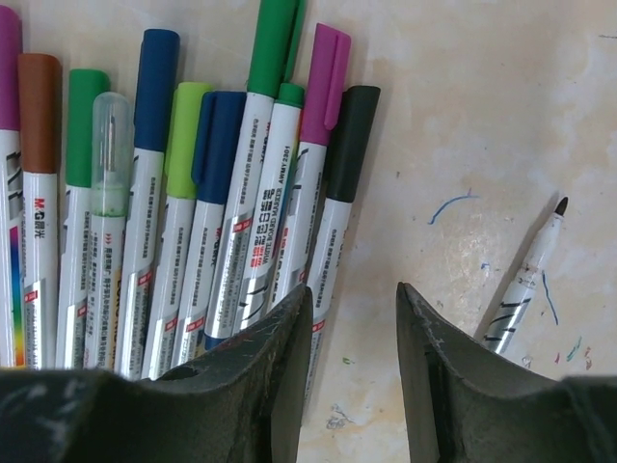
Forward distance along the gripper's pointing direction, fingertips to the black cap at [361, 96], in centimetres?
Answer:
about 5.3 centimetres
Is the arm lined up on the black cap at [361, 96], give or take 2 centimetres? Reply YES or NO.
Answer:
NO
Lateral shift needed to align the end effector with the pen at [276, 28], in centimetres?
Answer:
left by 2.7 centimetres
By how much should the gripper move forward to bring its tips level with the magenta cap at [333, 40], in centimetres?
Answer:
about 6.6 centimetres
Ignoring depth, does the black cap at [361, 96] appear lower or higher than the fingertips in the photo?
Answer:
higher
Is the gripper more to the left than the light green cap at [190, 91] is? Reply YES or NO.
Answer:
NO
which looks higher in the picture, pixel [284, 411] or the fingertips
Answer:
the fingertips
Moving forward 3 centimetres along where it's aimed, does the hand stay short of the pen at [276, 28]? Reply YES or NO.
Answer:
YES
